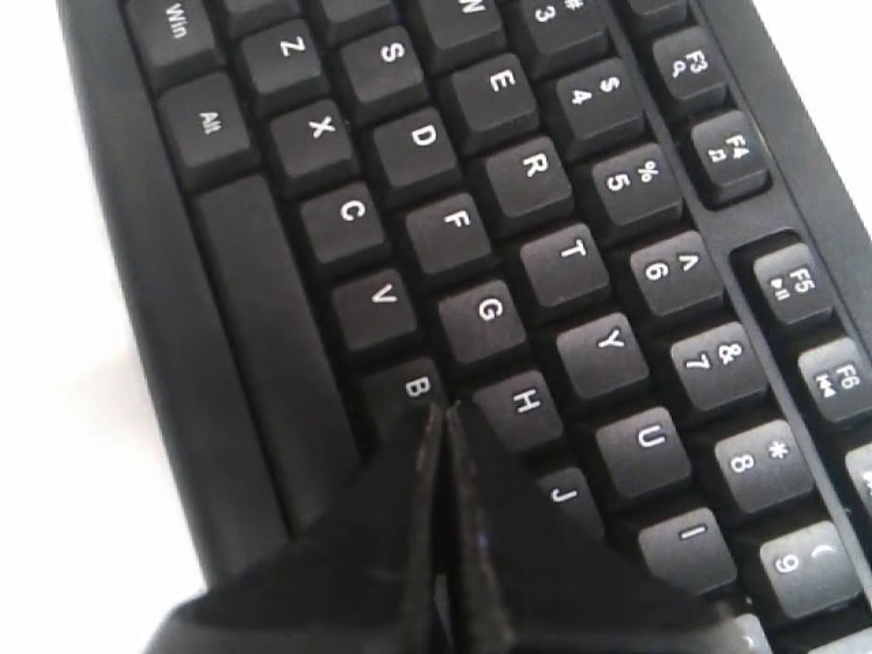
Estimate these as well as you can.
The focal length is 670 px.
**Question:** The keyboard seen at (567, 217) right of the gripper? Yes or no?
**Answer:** yes

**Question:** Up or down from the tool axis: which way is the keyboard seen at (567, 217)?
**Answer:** up

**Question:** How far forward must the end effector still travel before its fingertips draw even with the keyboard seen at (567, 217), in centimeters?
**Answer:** about 3.1 centimeters

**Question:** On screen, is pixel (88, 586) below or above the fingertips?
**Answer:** below

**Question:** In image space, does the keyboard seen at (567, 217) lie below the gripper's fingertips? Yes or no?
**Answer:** no

